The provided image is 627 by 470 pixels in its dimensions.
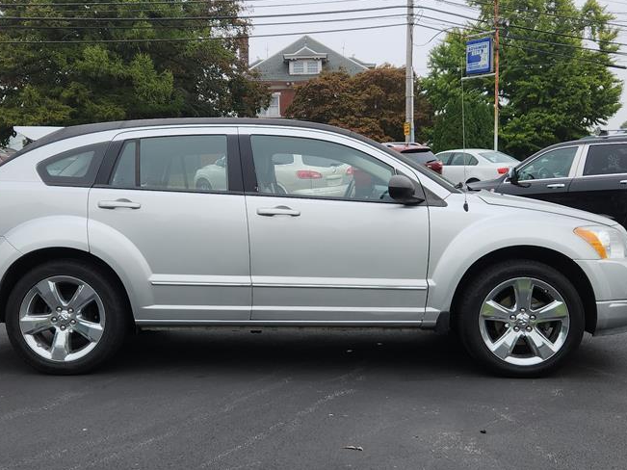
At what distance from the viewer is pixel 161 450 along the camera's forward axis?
3.96 metres

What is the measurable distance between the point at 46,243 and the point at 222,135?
4.71ft

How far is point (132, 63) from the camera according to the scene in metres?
38.3

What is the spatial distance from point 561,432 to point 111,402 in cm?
270

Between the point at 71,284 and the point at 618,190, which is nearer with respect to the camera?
the point at 71,284

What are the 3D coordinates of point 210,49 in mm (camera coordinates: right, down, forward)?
(-5647, -10153, 41857)

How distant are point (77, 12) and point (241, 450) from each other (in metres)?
37.7

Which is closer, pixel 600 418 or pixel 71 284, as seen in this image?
pixel 600 418

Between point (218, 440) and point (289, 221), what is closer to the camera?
point (218, 440)

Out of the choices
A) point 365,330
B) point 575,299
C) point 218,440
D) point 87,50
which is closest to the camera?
point 218,440

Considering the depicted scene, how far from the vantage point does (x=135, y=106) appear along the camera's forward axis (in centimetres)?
3912

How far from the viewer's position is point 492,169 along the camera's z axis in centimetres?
2066

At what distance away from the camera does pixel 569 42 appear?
162ft

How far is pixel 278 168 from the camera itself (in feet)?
17.7

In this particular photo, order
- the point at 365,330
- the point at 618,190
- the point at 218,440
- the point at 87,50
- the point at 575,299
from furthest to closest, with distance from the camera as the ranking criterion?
the point at 87,50 → the point at 618,190 → the point at 365,330 → the point at 575,299 → the point at 218,440

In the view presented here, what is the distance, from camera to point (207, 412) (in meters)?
4.58

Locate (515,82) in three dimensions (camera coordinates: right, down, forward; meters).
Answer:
(13.07, -9.87, 49.94)

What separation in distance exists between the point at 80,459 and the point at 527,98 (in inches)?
1948

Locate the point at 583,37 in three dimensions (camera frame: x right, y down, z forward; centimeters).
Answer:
(1741, -1278, 5000)

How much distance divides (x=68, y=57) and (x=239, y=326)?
35.9 meters

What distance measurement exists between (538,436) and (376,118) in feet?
171

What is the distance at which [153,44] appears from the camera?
3994 cm

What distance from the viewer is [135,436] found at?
13.7 ft
